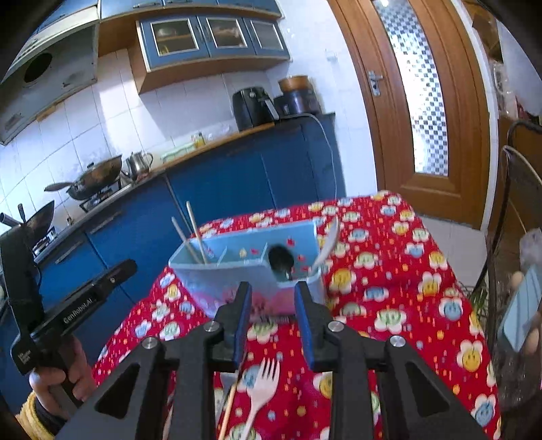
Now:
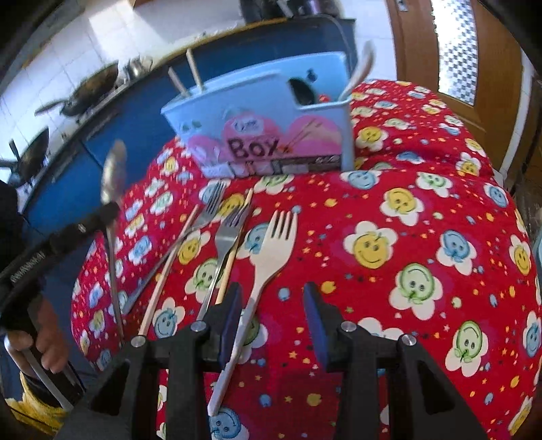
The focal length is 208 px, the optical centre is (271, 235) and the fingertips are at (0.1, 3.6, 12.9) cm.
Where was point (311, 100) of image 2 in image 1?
[290, 264]
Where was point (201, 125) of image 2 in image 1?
[203, 285]
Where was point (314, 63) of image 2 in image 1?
[292, 232]
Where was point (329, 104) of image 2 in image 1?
[304, 279]
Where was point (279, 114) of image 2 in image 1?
[265, 289]
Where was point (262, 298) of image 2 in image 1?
[257, 418]
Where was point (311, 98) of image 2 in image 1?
[291, 262]
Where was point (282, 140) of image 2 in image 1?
[267, 304]
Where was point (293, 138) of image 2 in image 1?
[276, 302]
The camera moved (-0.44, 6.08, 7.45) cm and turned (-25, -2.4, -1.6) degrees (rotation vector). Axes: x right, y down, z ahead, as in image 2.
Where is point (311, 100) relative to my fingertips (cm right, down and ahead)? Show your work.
Match in image 1: (290, 264)
Lens distortion: too large to triangulate
Depth ~ 17.6 cm
Right of the camera ~ 4.0 cm
Down from the camera ~ -13.7 cm
Offset = (right, down, depth) - fingertips = (4.0, -13.7, 17.6) - (0.1, 3.6, 12.9) = (3.9, -17.3, 4.7) cm
Between the fingers? no
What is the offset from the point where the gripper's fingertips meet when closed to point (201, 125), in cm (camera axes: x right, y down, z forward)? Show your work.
Match in image 1: (203, 285)
Lens distortion: too large to triangulate
Depth ~ 17.9 cm
Right of the camera ~ -7.1 cm
Down from the camera ~ -11.0 cm
Offset = (right, down, depth) - fingertips = (-7.1, -11.0, 17.9) - (0.1, 3.6, 12.9) = (-7.2, -14.6, 5.0) cm
Between the fingers? no
